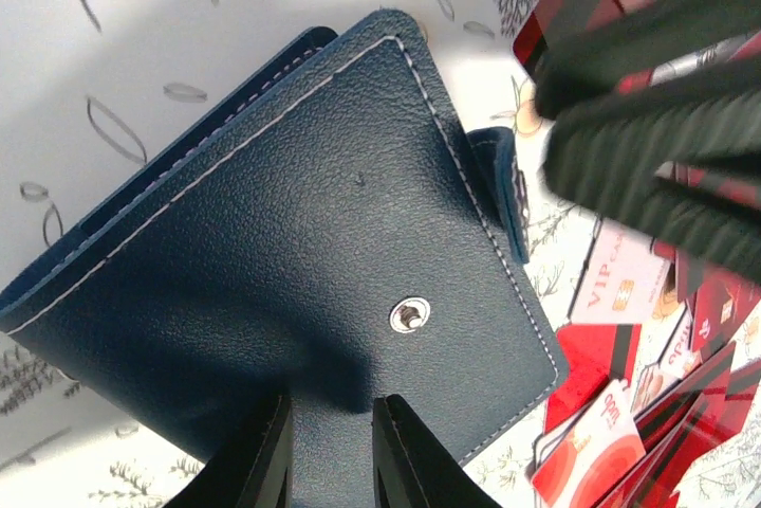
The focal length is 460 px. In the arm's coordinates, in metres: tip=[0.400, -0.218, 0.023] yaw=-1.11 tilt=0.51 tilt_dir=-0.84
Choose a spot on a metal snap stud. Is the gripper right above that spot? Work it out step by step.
Metal snap stud: at (408, 318)
Where the gripper would land: (332, 416)
Error right in the image ≈ 0.014 m
Error up in the image ≈ 0.022 m
Image right, in the arm's axes = (cos(yaw), sin(yaw)) = (cos(-1.11), sin(-1.11)) = (0.445, -0.896)
Image up, in the arm's axes = (-sin(yaw), cos(yaw)) = (0.896, 0.445)
Move = error right · image right + error up · image up = 0.014 · (0.445, -0.896) + 0.022 · (0.896, 0.445) = (0.026, -0.003) m
Target = tip + move = (0.400, -0.218) + (0.026, -0.003) = (0.426, -0.221) m
Length of the move = √(0.026² + (-0.003)²) = 0.026 m
Lined up (within 0.02 m)? 0.026 ≥ 0.02, so no
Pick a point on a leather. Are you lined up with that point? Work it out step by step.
Leather: at (212, 295)
Where the gripper would land: (332, 416)
Error right in the image ≈ -0.023 m
Error up in the image ≈ 0.033 m
Image right, in the arm's axes = (cos(yaw), sin(yaw)) = (cos(-1.11), sin(-1.11)) = (0.445, -0.896)
Image up, in the arm's axes = (-sin(yaw), cos(yaw)) = (0.896, 0.445)
Move = error right · image right + error up · image up = -0.023 · (0.445, -0.896) + 0.033 · (0.896, 0.445) = (0.019, 0.035) m
Target = tip + move = (0.400, -0.218) + (0.019, 0.035) = (0.419, -0.183) m
Length of the move = √(0.019² + 0.035²) = 0.040 m
Lined up (within 0.02 m)? 0.040 ≥ 0.02, so no
